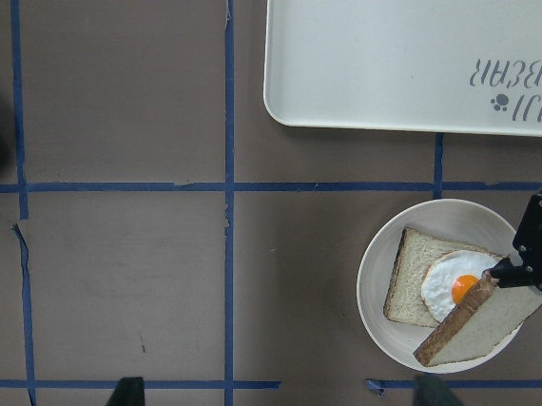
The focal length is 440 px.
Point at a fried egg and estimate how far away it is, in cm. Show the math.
Location: (454, 283)
Endpoints: (425, 304), (474, 252)
Apparent size = √((474 − 425)² + (304 − 252)²) = 71 px
Physical size ≈ 8.1 cm
Depth = focal length × physical size / apparent size = 440 × 8.1 / 71 = 50.2 cm
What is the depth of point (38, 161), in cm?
51.1
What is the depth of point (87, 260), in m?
0.522
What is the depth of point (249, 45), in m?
0.497
